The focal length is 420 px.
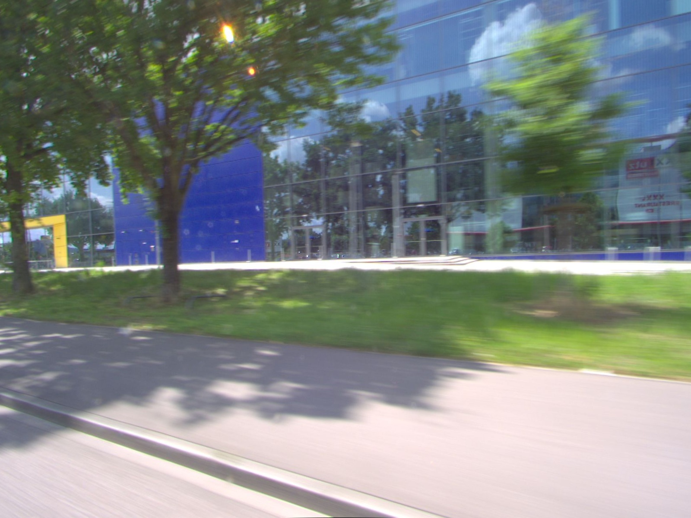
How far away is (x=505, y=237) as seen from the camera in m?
23.2

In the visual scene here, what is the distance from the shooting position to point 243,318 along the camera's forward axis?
25.9ft

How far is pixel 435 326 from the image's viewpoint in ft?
22.7

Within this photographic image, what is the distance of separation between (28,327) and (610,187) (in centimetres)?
2361

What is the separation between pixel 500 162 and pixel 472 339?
12.0 feet

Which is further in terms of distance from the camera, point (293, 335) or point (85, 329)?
point (85, 329)

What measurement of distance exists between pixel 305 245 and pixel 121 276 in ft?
41.7

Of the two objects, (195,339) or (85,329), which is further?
(85,329)

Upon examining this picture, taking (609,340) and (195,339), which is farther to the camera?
(195,339)

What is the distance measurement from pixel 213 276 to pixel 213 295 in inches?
128

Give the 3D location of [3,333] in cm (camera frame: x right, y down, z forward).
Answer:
(-684, 144, 836)

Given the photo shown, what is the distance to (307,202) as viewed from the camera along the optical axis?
44680 mm

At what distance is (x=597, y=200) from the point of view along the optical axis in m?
21.3

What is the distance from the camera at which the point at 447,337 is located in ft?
19.8

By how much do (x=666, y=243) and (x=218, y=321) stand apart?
833 inches

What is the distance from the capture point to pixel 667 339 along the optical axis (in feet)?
17.9

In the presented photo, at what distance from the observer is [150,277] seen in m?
17.4

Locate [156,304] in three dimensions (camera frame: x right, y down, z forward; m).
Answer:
(-5.25, 1.22, 11.67)

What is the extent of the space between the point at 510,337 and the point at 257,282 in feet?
33.7

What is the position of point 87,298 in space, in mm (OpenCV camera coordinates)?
(-8124, 1211, 13174)

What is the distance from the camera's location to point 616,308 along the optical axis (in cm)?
771

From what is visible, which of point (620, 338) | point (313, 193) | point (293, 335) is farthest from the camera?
point (313, 193)

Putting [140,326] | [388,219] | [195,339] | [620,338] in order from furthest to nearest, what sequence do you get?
[388,219]
[140,326]
[195,339]
[620,338]
